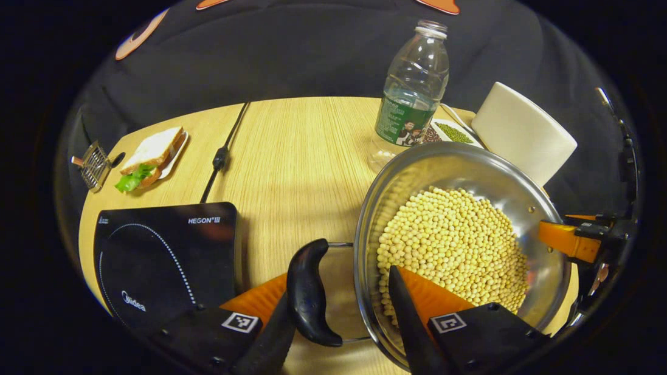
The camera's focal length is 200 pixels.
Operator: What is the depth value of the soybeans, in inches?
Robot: The camera is 6 inches from the soybeans.
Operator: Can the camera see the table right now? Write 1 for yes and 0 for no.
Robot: 1
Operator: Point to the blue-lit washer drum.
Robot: The camera can't see the blue-lit washer drum from here.
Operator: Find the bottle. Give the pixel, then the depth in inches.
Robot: <413, 92>, 6 inches
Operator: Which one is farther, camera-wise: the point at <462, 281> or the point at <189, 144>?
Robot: The farther one is the point at <189, 144>.
